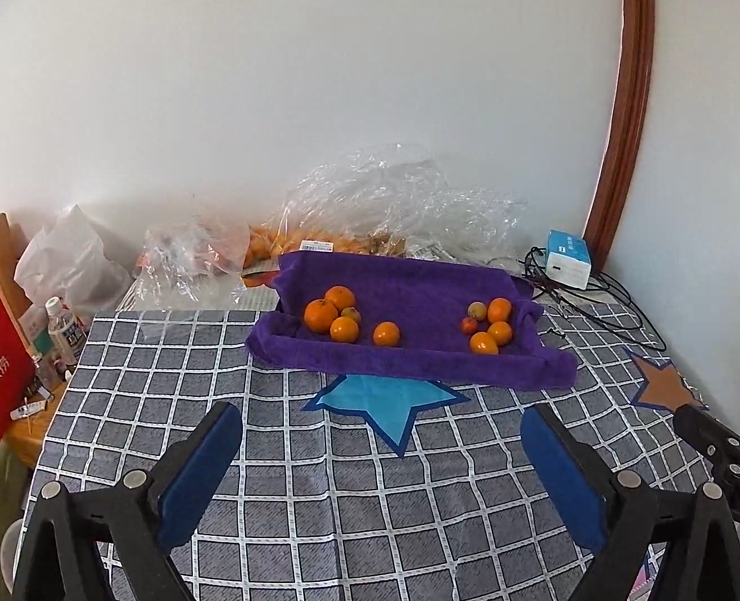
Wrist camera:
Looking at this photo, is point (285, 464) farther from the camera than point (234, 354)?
Nope.
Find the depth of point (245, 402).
Looks like 12.8 inches.
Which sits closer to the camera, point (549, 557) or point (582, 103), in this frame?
Point (549, 557), it seems.
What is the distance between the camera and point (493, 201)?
Its depth is about 21.6 inches.
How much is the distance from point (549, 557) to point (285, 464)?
Around 9.9 inches.
